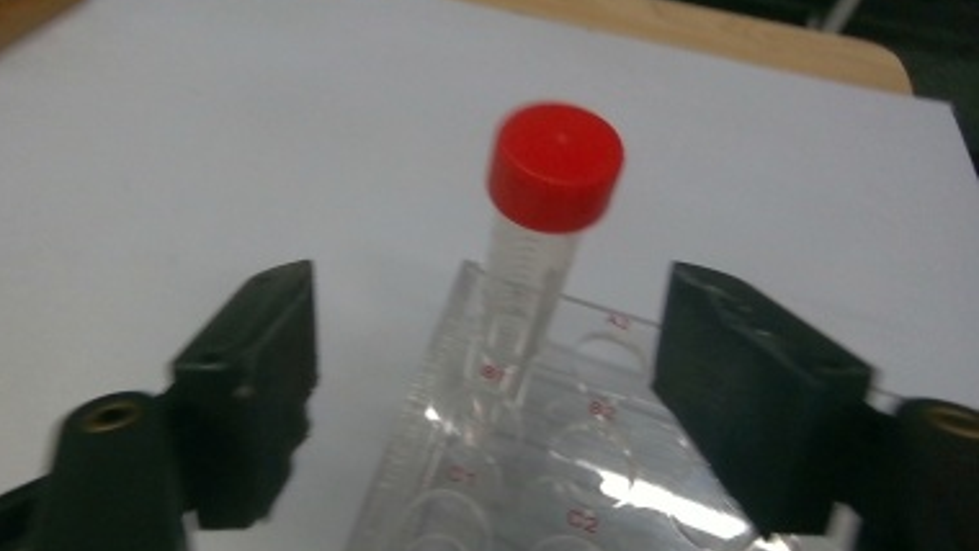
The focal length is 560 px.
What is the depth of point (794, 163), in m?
0.275
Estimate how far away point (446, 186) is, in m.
0.260
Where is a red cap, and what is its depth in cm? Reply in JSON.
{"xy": [555, 163], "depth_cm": 8.6}
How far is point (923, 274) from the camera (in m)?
0.236
